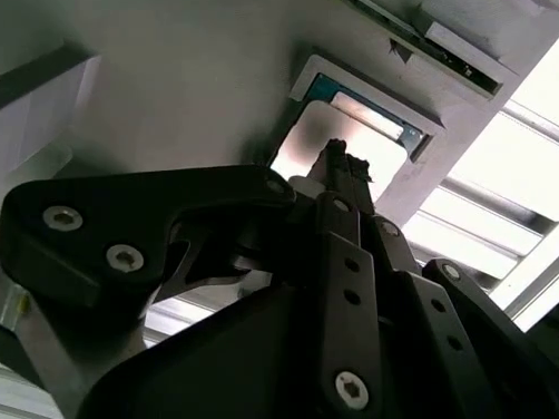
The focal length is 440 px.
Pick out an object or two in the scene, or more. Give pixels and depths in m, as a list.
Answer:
- brushed silver lid [378,150]: 0.161 m

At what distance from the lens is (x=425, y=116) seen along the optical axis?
15.8 centimetres

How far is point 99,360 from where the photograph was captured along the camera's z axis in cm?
6.8

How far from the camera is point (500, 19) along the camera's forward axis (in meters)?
0.147

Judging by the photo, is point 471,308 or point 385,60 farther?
point 385,60

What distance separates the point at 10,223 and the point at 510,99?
170mm

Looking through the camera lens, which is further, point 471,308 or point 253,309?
point 471,308

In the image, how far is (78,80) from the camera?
0.537 feet

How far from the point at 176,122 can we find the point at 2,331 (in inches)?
4.42

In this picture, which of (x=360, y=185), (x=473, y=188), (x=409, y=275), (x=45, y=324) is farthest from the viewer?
(x=473, y=188)

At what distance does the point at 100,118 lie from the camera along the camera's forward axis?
18.0 cm

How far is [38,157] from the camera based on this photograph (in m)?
0.193

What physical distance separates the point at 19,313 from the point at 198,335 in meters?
0.032

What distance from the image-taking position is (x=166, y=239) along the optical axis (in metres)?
0.082

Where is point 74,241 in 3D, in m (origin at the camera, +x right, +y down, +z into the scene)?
(-0.033, 0.005, 0.073)

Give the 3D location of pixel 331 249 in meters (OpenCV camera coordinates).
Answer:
(0.011, 0.008, 0.094)

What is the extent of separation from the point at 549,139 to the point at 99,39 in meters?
0.180

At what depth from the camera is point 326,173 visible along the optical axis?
148 mm
